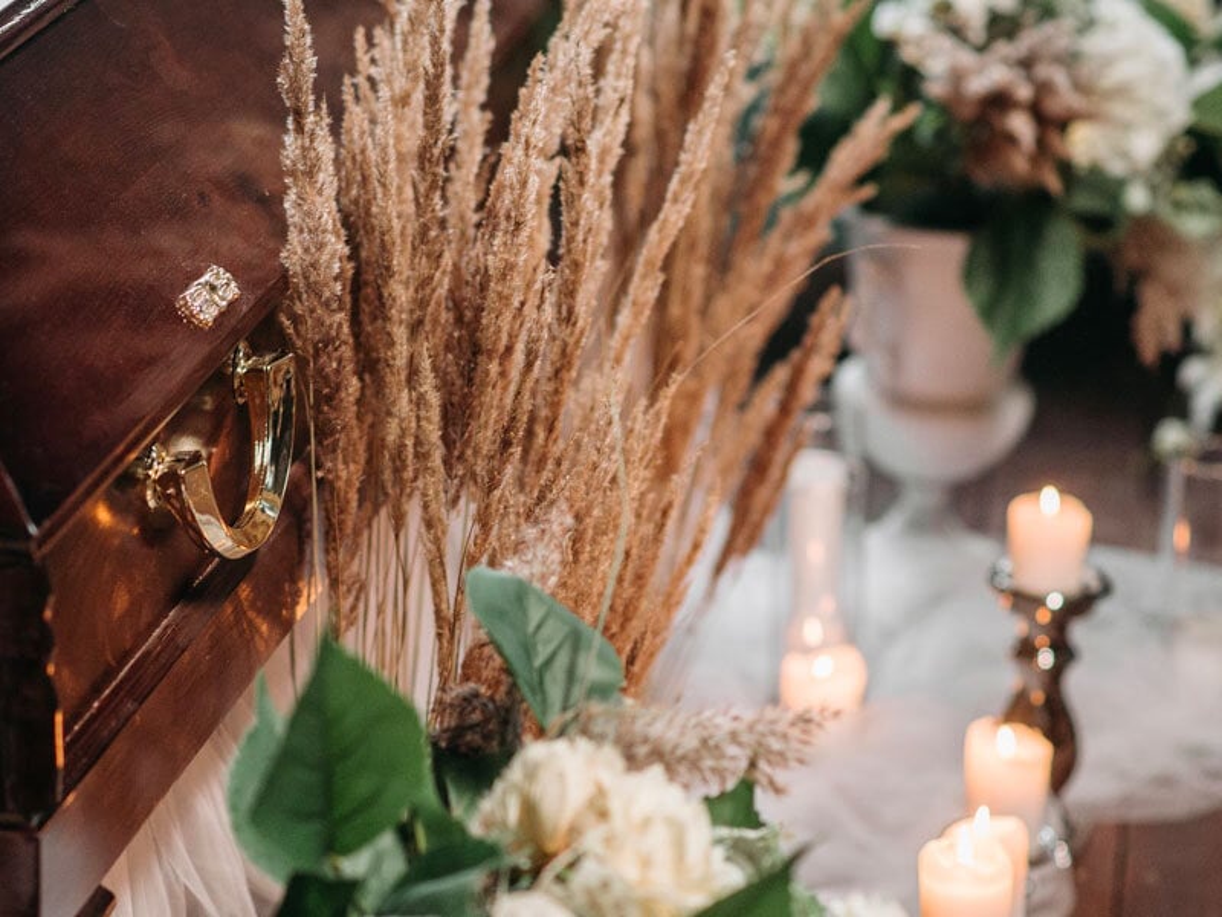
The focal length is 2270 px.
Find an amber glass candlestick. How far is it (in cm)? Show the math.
Position in the image: (1045, 659)
Edges: (1008, 561), (1054, 790)
Span in the image = √((1054 - 1008)² + (790 - 561)²) = 234 px
Real span ≈ 17.3 cm
Depth = focal length × real span / span in the image = 2270 × 17.3 / 234 = 167.8 cm
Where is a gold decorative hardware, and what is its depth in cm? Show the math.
Position in the image: (266, 462)
Edges: (197, 541), (287, 355)
Span in the image = √((287 - 197)² + (541 - 355)²) = 207 px
Real span ≈ 10.4 cm
Depth = focal length × real span / span in the image = 2270 × 10.4 / 207 = 114.0 cm
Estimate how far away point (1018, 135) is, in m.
1.784
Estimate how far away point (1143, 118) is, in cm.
180.3
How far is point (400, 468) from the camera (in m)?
1.120
